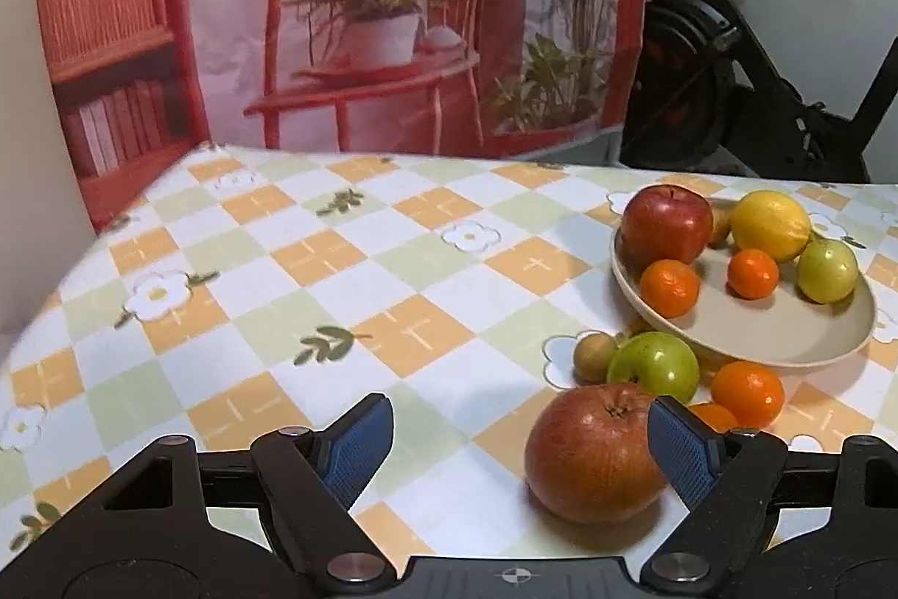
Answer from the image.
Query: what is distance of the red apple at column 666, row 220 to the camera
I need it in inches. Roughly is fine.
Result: about 13in
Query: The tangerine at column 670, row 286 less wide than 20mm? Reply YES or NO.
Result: NO
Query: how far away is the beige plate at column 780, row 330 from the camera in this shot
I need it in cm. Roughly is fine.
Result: about 33cm
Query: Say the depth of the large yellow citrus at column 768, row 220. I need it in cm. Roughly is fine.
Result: about 36cm
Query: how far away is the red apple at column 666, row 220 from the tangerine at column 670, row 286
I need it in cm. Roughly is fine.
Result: about 5cm
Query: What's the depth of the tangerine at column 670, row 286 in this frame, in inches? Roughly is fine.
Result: about 13in
